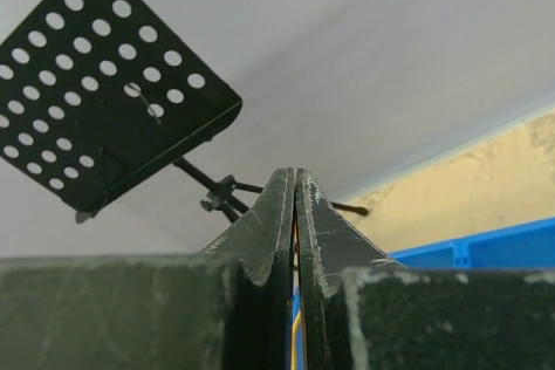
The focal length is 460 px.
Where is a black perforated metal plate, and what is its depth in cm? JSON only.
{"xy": [94, 96], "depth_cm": 64.9}
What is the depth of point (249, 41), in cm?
84.1
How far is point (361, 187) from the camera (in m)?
1.028
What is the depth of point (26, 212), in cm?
98.7
